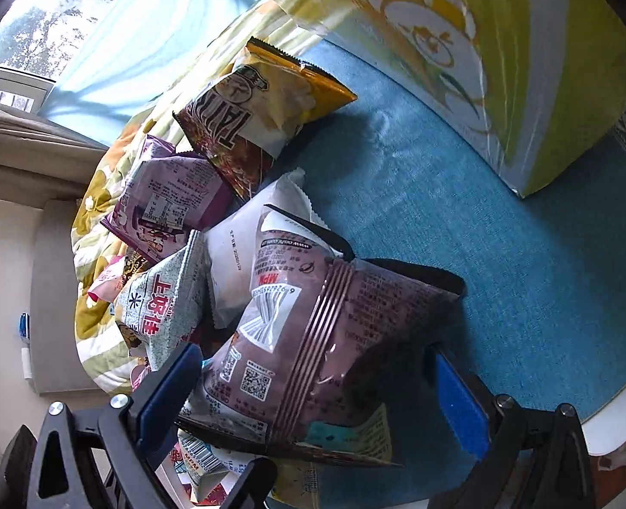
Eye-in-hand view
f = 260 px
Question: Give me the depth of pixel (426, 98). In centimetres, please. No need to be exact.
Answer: 13 cm

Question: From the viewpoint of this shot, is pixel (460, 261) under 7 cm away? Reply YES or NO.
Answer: NO

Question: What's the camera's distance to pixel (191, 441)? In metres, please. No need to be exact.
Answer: 0.10 m

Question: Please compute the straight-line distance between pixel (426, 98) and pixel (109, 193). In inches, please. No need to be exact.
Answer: 46 in

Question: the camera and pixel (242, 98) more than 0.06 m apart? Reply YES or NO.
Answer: YES

